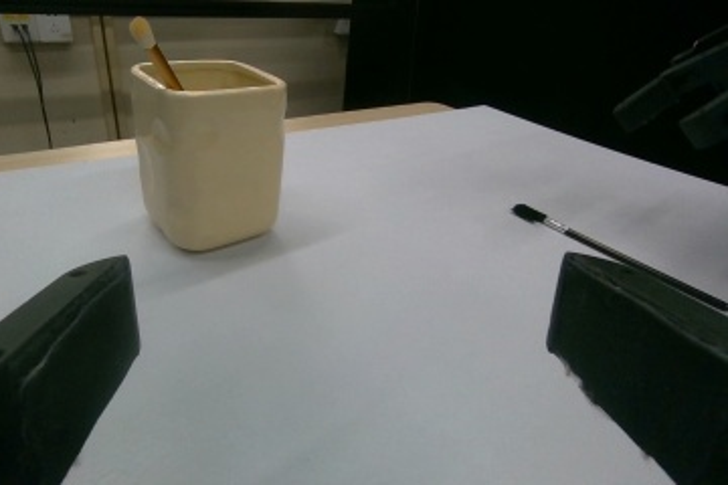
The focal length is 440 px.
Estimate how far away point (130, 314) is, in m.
0.087
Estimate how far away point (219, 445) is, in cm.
18.8
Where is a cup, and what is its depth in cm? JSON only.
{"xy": [209, 152], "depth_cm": 26.0}
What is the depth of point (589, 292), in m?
0.078
